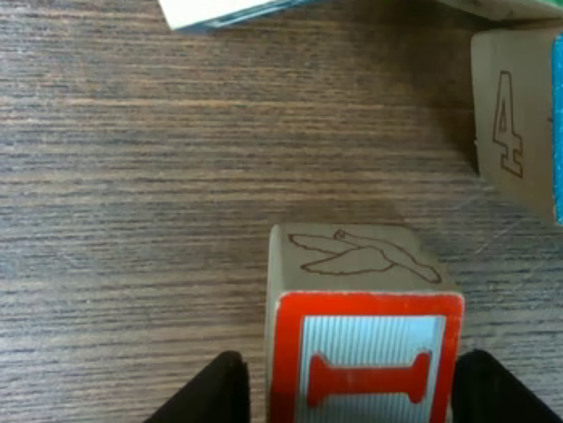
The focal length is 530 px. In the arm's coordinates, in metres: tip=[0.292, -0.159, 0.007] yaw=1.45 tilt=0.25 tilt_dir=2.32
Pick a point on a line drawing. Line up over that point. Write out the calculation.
Line drawing: at (363, 255)
Going straight down, the gripper lands at: (354, 378)
Offset right in the image ≈ 0.002 m
Offset up in the image ≈ 0.022 m
Image right, in the arm's axes = (cos(yaw), sin(yaw)) = (cos(1.45), sin(1.45)) = (0.121, 0.993)
Image up, in the arm's axes = (-sin(yaw), cos(yaw)) = (-0.993, 0.121)
Move = offset right * image right + offset up * image up = 0.002 * (0.121, 0.993) + 0.022 * (-0.993, 0.121) = (-0.022, 0.005) m
Goal = tip + move = (0.292, -0.159) + (-0.022, 0.005) = (0.270, -0.154) m
Distance to move = sqrt((-0.022)^2 + 0.005^2) = 0.023 m
Lined up before moving (within 0.02 m)? 0.023 >= 0.02, so no
